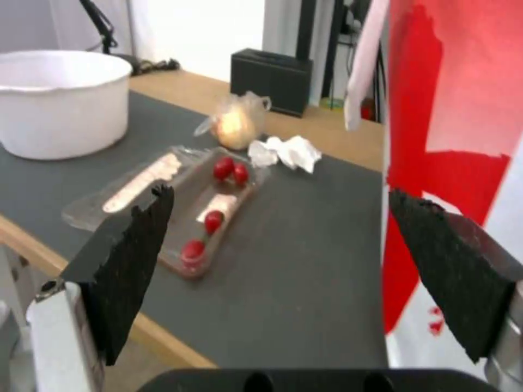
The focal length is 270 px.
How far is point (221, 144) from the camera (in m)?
0.509
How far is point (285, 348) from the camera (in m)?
0.237
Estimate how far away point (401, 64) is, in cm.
20.8
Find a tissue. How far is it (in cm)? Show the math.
Pixel: (297, 153)
Opposite edges: (249, 147), (320, 156)
Span in pixels = √((320 − 249)² + (156 − 147)²) = 72 px
True span ≈ 13.5 cm
Distance from the camera = focal length × true span / span in pixels = 270 × 13.5 / 72 = 50.6 cm
